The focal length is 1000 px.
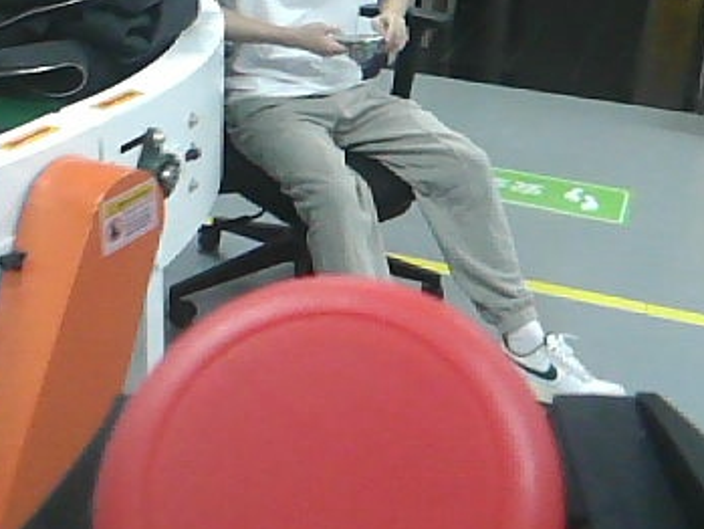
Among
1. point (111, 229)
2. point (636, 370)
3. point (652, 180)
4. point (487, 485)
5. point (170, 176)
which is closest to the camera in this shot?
point (487, 485)

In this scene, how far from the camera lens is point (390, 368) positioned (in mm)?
87

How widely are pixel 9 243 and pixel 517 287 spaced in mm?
1286

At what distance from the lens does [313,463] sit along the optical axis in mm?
84

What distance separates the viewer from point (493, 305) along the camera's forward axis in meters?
2.081

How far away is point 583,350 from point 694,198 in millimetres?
1102

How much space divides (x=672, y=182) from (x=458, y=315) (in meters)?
3.358

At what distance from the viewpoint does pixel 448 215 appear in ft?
6.901

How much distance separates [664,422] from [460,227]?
6.576 ft

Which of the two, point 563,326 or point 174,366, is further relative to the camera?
point 563,326

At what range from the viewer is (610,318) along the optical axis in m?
2.437

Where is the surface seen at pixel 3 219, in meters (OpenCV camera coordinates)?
(-0.334, -0.044, 0.973)

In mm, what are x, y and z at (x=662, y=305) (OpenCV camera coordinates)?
(782, 105, 2503)

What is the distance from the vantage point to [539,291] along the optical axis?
2544 millimetres

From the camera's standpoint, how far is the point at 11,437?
37.83 inches

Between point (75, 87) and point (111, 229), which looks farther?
point (75, 87)

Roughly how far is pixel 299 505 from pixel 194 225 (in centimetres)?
130.5

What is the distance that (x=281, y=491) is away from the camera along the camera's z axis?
0.083m

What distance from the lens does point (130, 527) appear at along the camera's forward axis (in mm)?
82

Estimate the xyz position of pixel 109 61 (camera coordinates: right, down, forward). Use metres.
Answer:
(-0.309, -0.260, 1.280)

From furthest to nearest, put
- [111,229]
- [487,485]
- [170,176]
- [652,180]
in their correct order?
[652,180] > [170,176] > [111,229] > [487,485]

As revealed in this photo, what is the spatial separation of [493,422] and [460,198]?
2019 millimetres

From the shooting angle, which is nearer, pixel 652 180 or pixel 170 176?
pixel 170 176
